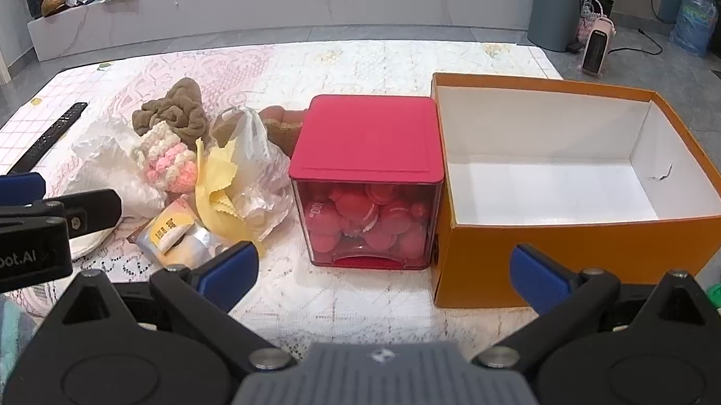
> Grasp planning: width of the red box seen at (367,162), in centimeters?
10.9 cm wide.
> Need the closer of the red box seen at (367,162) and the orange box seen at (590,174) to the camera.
The nearer one is the red box.
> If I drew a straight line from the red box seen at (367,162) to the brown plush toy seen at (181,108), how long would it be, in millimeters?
Roughly 315 mm.
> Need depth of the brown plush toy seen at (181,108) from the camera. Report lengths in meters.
0.467 m.
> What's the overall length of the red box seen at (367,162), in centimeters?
15.9 cm end to end.
